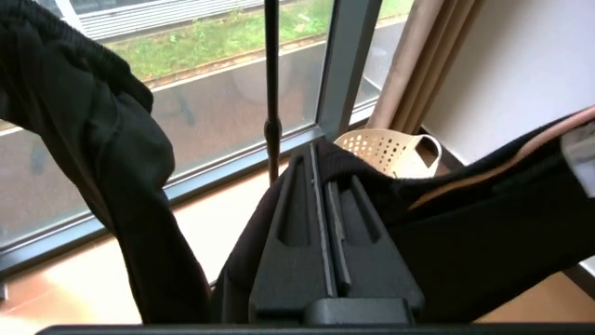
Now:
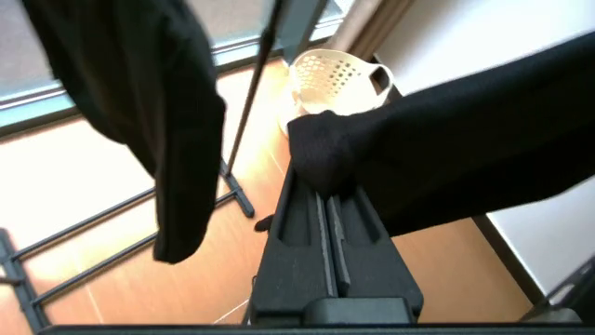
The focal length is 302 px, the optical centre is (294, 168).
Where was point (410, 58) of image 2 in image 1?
[459, 123]
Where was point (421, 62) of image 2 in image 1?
[473, 126]
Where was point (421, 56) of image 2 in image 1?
[471, 119]
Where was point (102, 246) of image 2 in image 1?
out of view
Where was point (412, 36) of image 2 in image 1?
[455, 102]
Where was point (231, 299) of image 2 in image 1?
out of view
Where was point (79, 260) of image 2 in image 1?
out of view
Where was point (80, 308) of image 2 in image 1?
out of view
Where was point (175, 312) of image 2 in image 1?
out of view
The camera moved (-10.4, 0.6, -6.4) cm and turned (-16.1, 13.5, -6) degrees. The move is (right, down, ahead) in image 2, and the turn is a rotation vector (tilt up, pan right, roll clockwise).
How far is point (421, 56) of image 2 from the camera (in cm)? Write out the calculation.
In image 1: (471, 119)
Lens distortion: small
Corrected for the turn = (471, 119) rotated by (16.1, -13.5, 6) degrees = (403, 51)
Parallax in x = 403 - 421 = -18 px
Pixels from centre = 403 - 294 = 109 px
Depth = (focal length × move right - pixels from centre × move ahead) / parallax = (302 × (-10.4) - 109 × (-6.4)) / (-18) = (-3140.8 - (-697.6)) / (-18) = -2443.2 / (-18) = 135.7 cm
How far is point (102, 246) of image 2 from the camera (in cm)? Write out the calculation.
In image 1: out of view, so can't triangulate
Estimated depth ≈ 106.2 cm
